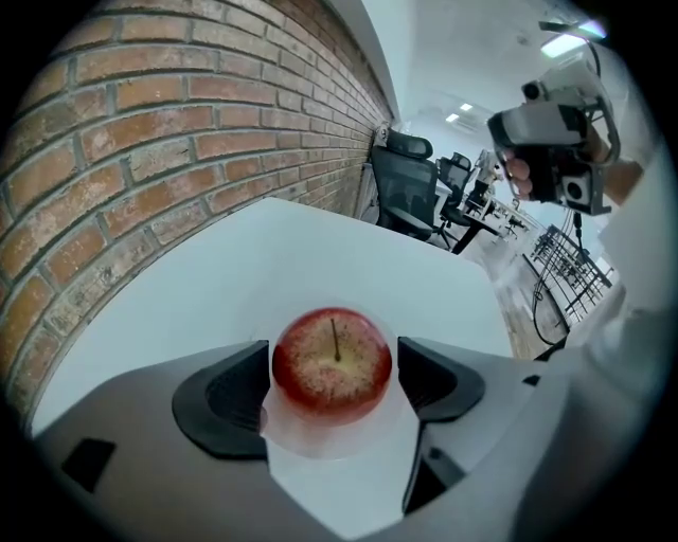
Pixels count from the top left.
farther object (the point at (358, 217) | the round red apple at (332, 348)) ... point at (358, 217)
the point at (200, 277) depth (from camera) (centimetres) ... 19
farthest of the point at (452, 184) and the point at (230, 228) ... point at (452, 184)
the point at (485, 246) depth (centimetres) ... 205
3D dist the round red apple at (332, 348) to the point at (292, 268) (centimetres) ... 18
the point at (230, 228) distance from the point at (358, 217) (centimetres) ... 143
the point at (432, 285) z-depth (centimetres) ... 23
